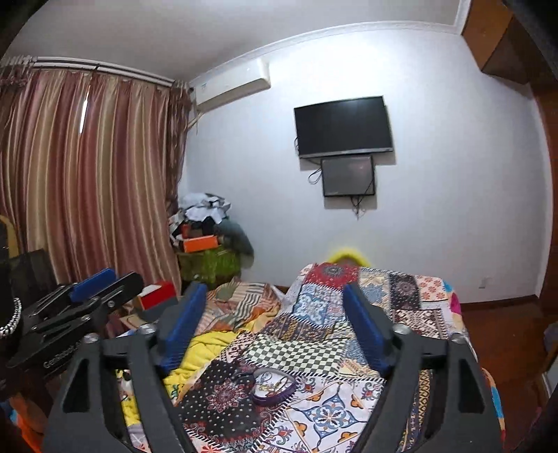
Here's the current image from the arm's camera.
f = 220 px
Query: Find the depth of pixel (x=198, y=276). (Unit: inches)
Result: 69.8 inches.
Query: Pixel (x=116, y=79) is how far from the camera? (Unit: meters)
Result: 1.276 meters.
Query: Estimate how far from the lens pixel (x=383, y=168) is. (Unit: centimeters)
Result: 138.2 centimeters.
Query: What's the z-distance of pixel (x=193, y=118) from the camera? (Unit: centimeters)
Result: 210.5 centimeters.
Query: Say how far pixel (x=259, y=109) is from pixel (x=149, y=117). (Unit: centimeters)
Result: 113.9 centimeters.
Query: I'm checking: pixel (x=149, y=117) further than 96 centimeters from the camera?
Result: Yes.
